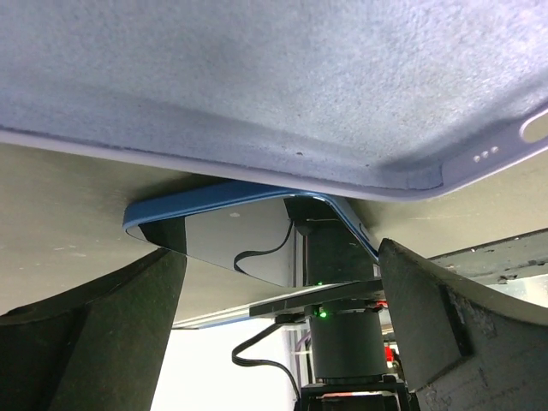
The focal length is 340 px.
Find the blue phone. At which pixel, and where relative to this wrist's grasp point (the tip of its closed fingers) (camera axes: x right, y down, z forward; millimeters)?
(227, 231), offset (-18, -10, -34)

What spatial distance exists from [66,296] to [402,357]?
109 mm

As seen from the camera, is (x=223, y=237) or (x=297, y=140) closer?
(x=297, y=140)

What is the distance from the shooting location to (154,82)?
0.203ft

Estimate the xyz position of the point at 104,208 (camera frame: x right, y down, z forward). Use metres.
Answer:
(-0.058, 0.001, 0.110)

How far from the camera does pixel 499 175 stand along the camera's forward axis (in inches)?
4.29

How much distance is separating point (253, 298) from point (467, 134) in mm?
255

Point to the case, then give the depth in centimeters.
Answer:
[257, 94], 6.6 centimeters

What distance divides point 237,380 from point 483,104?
23.37 inches

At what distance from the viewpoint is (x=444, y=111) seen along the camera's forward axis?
0.073 meters

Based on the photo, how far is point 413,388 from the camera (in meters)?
0.109

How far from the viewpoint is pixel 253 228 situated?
0.372 feet

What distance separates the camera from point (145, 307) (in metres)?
0.108

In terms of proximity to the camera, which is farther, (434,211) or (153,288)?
(434,211)

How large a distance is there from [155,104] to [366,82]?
1.66 inches

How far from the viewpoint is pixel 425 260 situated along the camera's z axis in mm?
114

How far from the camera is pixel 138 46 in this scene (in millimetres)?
54

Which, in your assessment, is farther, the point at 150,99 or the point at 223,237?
the point at 223,237

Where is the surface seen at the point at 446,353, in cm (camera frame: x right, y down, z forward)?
(4.4, 3.9, 8.7)
